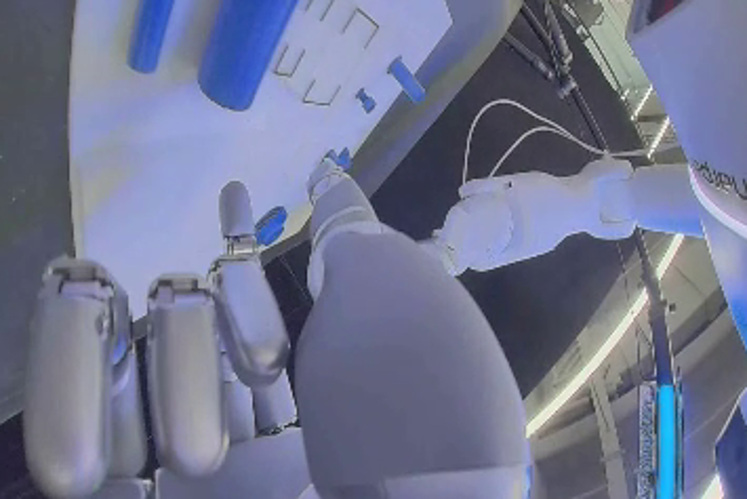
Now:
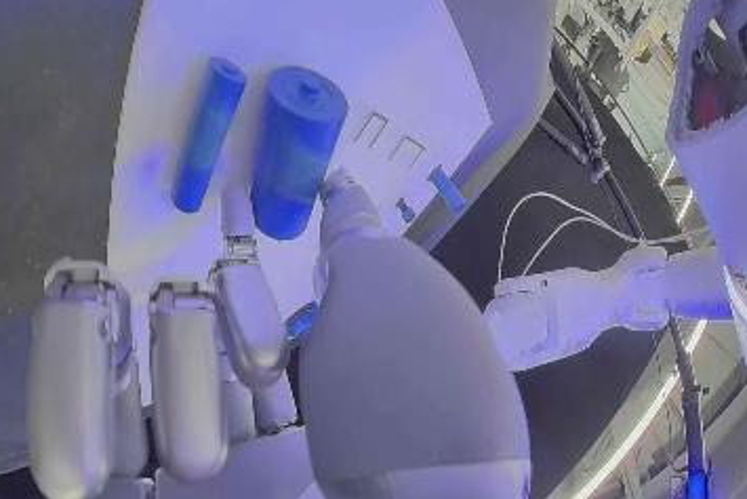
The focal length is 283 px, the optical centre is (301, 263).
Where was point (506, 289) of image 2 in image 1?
[470, 190]
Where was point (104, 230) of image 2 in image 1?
[64, 109]
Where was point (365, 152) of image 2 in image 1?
[317, 24]
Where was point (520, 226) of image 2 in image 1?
[485, 131]
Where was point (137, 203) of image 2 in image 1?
[96, 77]
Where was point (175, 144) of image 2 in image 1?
[130, 13]
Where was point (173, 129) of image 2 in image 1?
out of view
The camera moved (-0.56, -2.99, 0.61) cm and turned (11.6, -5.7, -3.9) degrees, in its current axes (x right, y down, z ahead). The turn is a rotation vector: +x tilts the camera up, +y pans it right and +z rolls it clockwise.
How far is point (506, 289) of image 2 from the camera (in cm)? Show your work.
Match in image 1: (470, 190)
Lens distortion: too large to triangulate
Estimated depth ≈ 36.4 cm
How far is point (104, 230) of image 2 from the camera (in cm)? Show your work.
Match in image 1: (64, 109)
Lens distortion: too large to triangulate
Estimated depth ≈ 11.2 cm
